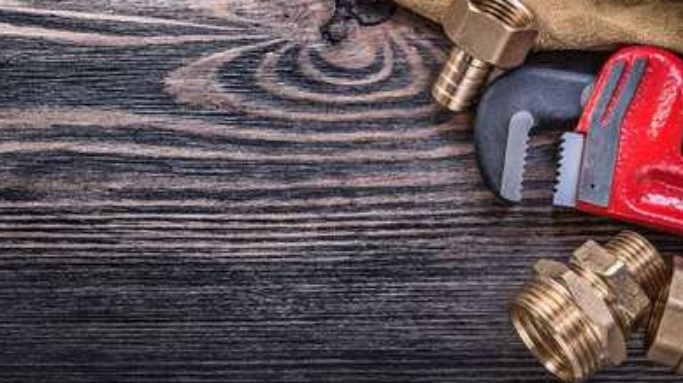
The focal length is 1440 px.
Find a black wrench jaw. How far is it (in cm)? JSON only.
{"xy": [520, 116], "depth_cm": 43.6}
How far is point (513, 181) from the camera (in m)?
0.437
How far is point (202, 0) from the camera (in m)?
0.450
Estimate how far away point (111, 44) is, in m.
0.449
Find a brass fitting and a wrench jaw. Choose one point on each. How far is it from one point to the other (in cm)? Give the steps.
Brass fitting: pixel (589, 304), depth ≈ 40.8 cm
Wrench jaw: pixel (569, 169), depth ≈ 43.4 cm
Offset in the image plane ≈ 3.6 cm
Depth offset = 43.4 - 40.8 = 2.6 cm
Total distance = √(offset in the image plane² + depth offset²) = √(3.6² + 2.6²) = 4.4 cm
